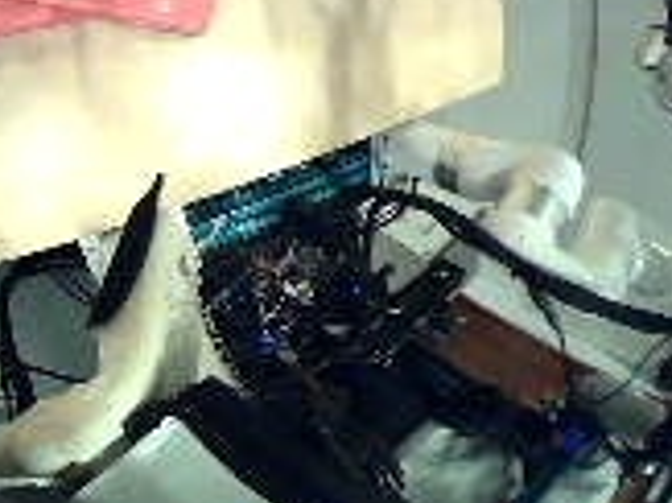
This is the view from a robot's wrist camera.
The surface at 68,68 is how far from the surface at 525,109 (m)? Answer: 1.324 metres
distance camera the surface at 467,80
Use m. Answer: 0.539 metres
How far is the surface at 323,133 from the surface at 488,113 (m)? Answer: 1.044 metres
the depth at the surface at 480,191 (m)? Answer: 0.426 metres
